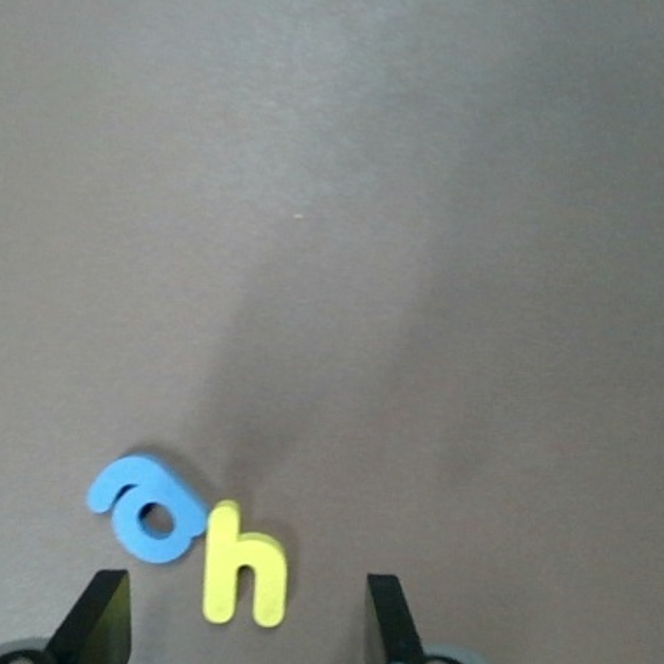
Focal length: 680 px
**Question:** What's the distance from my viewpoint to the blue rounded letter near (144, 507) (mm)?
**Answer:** 194

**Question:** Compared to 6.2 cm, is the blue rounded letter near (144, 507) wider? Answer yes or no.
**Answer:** no

